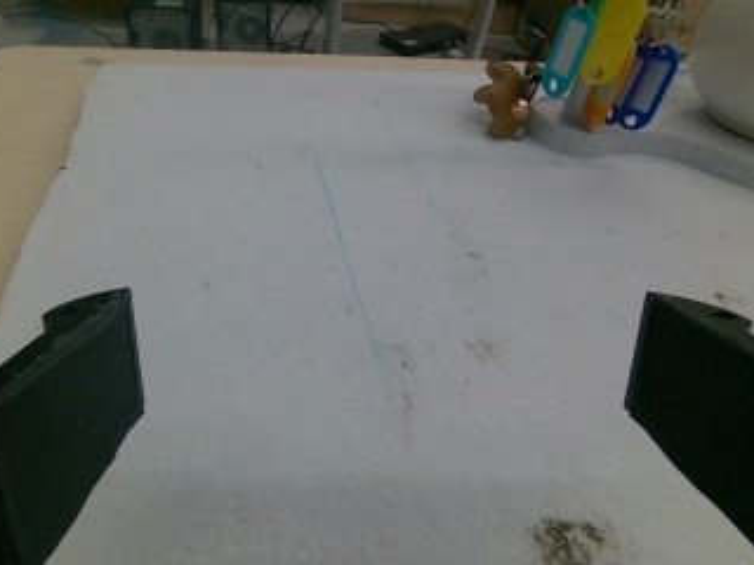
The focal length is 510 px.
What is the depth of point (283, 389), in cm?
17.8
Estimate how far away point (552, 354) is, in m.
0.200
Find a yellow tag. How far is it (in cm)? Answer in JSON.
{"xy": [620, 24], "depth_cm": 27.4}
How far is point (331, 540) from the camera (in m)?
0.144
